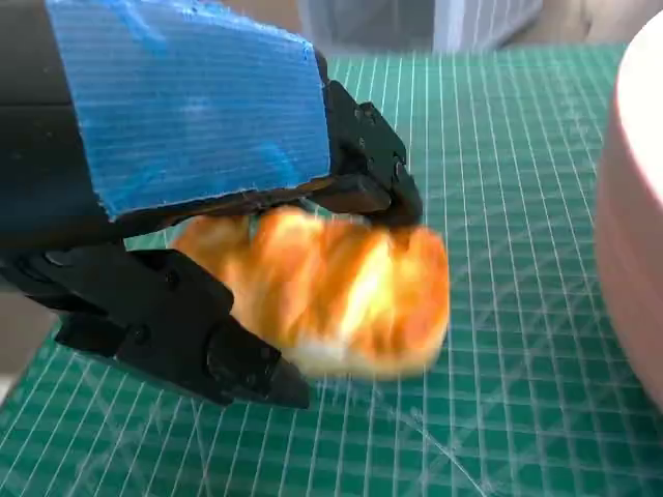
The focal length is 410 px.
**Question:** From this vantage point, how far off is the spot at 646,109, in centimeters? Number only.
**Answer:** 9.5

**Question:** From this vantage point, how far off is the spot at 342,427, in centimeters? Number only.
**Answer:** 14.8

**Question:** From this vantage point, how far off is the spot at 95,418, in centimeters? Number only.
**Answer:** 16.2

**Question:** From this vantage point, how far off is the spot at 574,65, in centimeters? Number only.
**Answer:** 27.8

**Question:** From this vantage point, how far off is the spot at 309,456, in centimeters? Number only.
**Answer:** 14.3

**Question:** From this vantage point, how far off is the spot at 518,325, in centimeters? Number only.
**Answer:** 16.3

